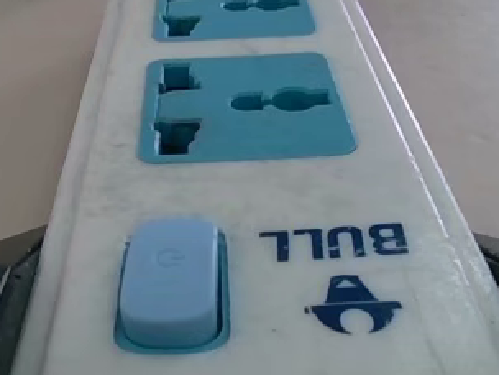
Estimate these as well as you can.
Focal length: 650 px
(1) If I'm facing the camera, should I look to my left or right of the pale blue switch to find the power strip?
Solution: left
(2) If someone pokes the left side of the power strip from the camera's perspective, does it slide closer or farther with respect to the pale blue switch?
Solution: farther
